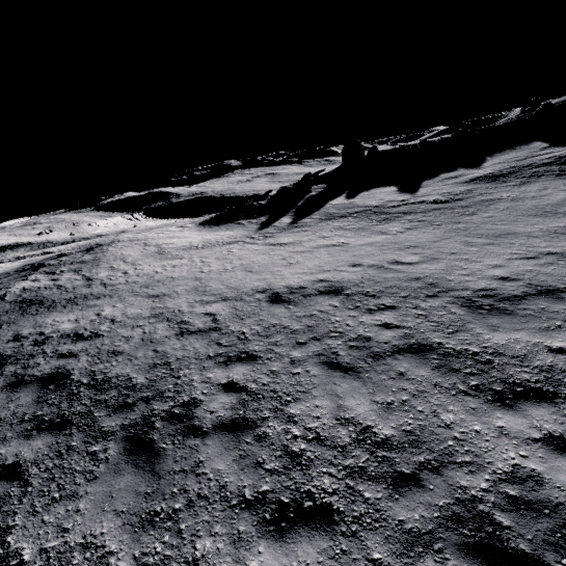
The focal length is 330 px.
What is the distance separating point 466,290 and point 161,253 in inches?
667

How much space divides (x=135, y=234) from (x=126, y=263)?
11.2 meters

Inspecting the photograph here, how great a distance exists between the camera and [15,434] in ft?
24.1

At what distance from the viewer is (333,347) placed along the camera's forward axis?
8033 millimetres

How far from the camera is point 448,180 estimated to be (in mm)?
27279

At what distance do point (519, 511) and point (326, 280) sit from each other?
859 cm

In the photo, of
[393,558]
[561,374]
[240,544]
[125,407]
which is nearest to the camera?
[393,558]

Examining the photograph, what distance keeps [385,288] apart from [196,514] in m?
7.85

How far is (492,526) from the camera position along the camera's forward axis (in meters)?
4.03

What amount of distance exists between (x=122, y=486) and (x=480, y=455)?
5.64m

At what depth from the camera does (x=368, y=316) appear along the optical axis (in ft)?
29.7

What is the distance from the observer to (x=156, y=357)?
29.9ft

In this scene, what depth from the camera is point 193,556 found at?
14.8ft

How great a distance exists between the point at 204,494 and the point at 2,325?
12.6m

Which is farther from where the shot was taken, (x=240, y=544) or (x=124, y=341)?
(x=124, y=341)

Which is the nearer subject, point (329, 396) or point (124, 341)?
point (329, 396)

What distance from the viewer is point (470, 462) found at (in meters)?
4.76

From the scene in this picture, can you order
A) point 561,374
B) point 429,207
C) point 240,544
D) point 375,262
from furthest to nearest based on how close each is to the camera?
point 429,207 → point 375,262 → point 561,374 → point 240,544

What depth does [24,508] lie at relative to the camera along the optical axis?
5696 mm

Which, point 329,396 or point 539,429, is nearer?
point 539,429

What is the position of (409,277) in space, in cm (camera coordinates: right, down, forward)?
(423, -18, 1086)

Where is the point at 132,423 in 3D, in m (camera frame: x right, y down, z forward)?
(-3.02, 2.82, 6.97)

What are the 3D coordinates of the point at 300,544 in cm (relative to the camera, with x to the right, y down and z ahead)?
(23, 333, 435)
